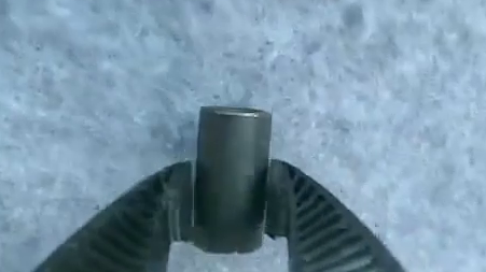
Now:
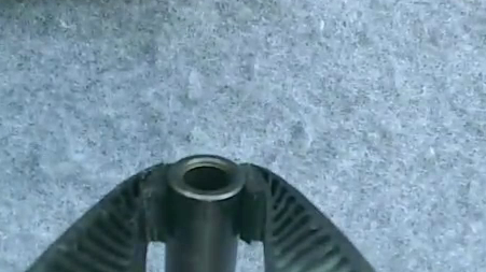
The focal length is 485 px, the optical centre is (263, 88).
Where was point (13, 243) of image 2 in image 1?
out of view
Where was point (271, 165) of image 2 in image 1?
[312, 55]
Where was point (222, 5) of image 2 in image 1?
out of view
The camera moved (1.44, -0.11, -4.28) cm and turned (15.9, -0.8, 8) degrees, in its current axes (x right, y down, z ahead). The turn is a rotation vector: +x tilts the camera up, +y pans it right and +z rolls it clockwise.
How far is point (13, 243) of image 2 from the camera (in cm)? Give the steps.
In image 1: out of view, so can't triangulate
Depth by eye ≈ 17.6 cm
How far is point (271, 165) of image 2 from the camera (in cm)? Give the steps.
In image 1: (312, 55)
Lens distortion: small
Corrected for the turn = (312, 55) rotated by (-15.9, 0.8, -8) degrees = (324, 184)
Parallax in x = 324 − 271 = 53 px
Pixels from centre = 324 − 263 = 61 px
Depth = (focal length × move right − pixels from centre × move ahead) / parallax = (485 × 1.44 − 61 × (-4.28)) / 53 = (698.4 − (-261.08)) / 53 = 959.48 / 53 = 18.1 cm
